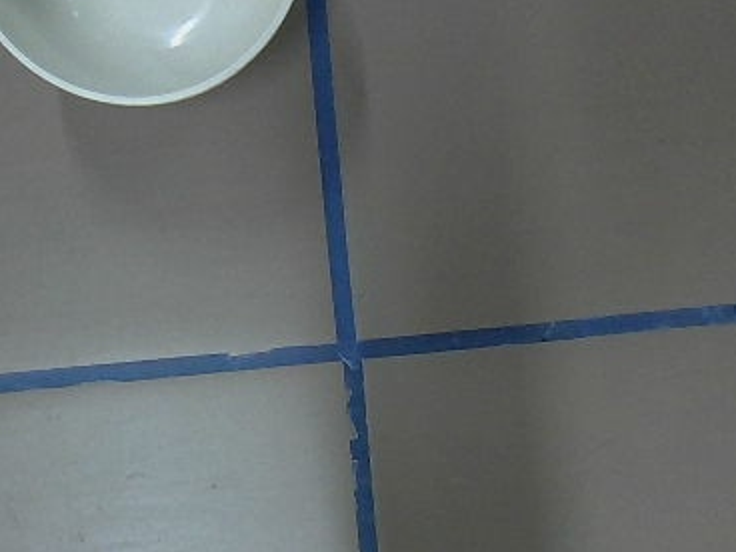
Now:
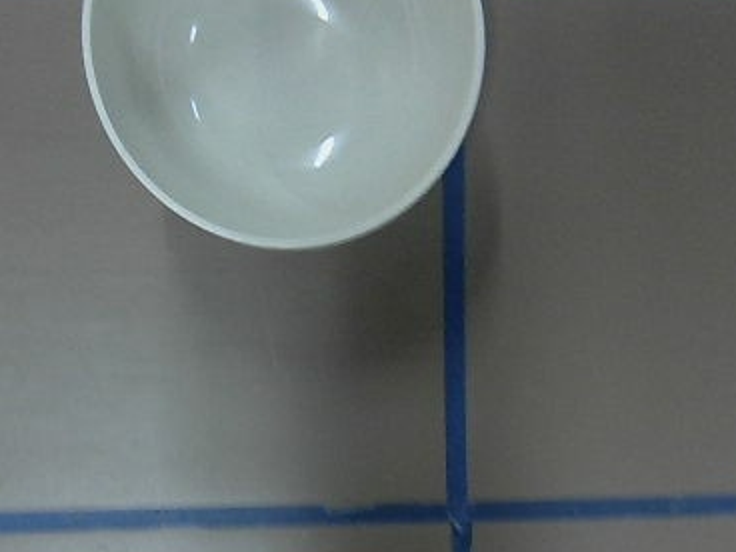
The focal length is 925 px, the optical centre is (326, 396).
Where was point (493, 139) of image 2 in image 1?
[345, 6]
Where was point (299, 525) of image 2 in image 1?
[204, 372]
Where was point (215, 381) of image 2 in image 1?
[116, 247]
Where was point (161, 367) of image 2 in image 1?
[67, 238]
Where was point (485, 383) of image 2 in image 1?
[359, 229]
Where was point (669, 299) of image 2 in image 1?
[520, 138]
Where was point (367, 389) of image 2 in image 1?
[253, 243]
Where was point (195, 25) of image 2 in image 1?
out of view
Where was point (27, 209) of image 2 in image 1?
out of view
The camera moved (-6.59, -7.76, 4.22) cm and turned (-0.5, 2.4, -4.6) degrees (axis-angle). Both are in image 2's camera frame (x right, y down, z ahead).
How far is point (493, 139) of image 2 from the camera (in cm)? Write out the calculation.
Same point in image 1: (345, 6)
Lens distortion: small
Corrected for the turn = (345, 6) rotated by (0.5, -2.4, 4.6) degrees = (338, -2)
Disparity in x = 338 - 493 = -155 px
Pixels from centre = 338 - 326 = 12 px
Depth = (focal length * move right - pixels from centre * move ahead) / disparity = (925 * (-6.59) - 12 * 4.22) / (-155) = (-6095.75 - 50.64) / (-155) = -6146.39 / (-155) = 39.7 cm
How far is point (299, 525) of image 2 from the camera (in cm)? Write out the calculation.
Same point in image 1: (204, 372)
Lens distortion: small
Corrected for the turn = (204, 372) rotated by (0.5, -2.4, 4.6) degrees = (167, 352)
Disparity in y = 352 - 525 = -173 px
Pixels from centre = 352 - 396 = -44 px
Depth = (focal length * move down - pixels from centre * move ahead) / disparity = (925 * (-7.76) - (-44) * 4.22) / (-173) = (-7178 - (-185.68)) / (-173) = -6992.32 / (-173) = 40.4 cm
